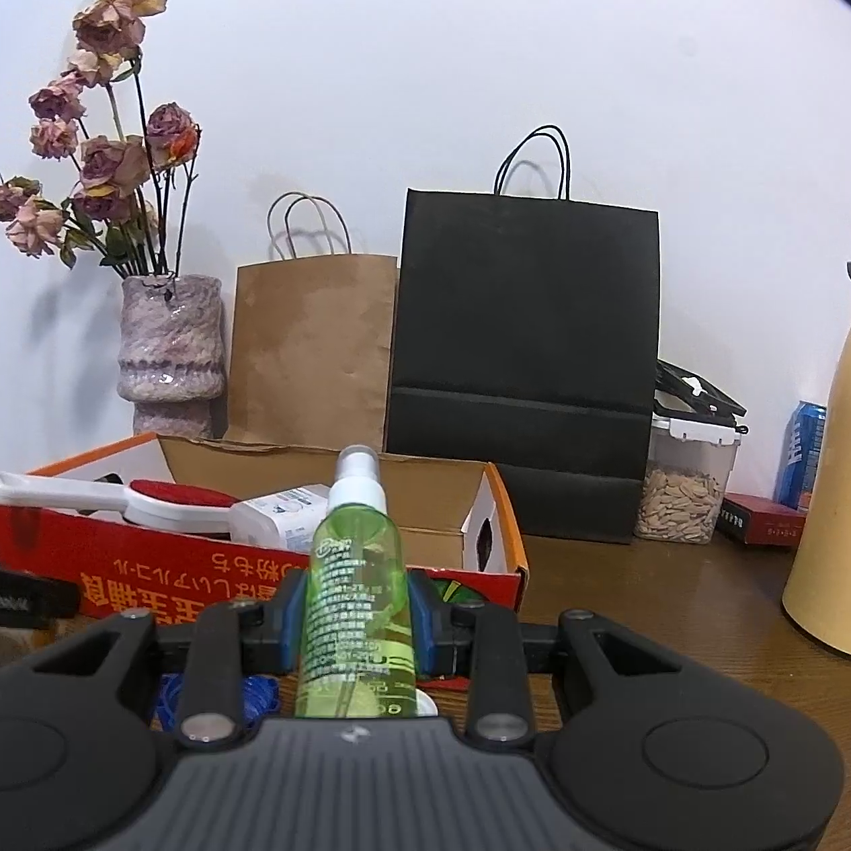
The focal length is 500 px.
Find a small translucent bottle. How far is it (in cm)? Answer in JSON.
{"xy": [357, 661], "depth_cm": 10.3}
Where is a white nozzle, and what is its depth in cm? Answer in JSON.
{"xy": [357, 485], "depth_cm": 16.8}
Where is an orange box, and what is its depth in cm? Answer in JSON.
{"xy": [450, 509], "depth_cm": 43.7}
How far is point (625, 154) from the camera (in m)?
0.449
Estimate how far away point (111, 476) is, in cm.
39.4
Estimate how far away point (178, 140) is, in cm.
35.9
